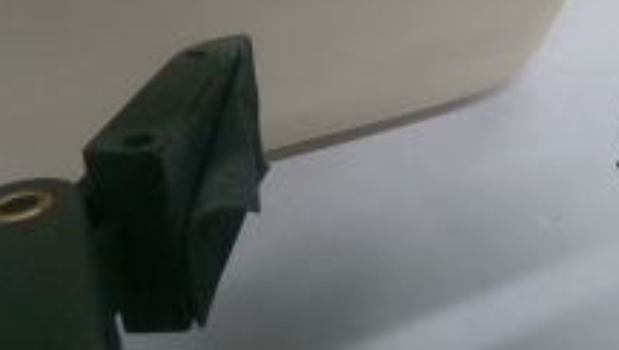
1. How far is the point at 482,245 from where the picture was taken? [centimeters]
15.4 cm.
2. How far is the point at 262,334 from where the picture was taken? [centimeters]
13.9 cm.
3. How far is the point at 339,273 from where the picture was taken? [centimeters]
14.8 cm.
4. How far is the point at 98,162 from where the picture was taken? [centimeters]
7.7 cm.
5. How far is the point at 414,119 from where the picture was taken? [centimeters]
17.6 cm.
